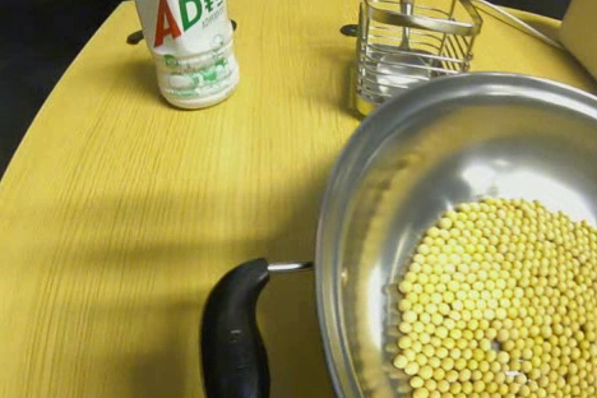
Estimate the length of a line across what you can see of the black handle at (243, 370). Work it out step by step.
Real span ≈ 2.0 cm
Opposite edges: (203, 378), (268, 366)
Span in pixels = √((268 − 203)² + (378 − 366)²) = 66 px
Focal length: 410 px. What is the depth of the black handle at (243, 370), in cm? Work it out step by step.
Distance from the camera = focal length × real span / span in pixels = 410 × 2.0 / 66 = 12.4 cm
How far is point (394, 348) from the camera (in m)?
0.186
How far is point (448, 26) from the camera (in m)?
0.188
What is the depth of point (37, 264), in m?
0.216
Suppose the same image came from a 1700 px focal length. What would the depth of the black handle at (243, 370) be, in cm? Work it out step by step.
Distance from the camera = focal length × real span / span in pixels = 1700 × 2.0 / 66 = 51.5 cm
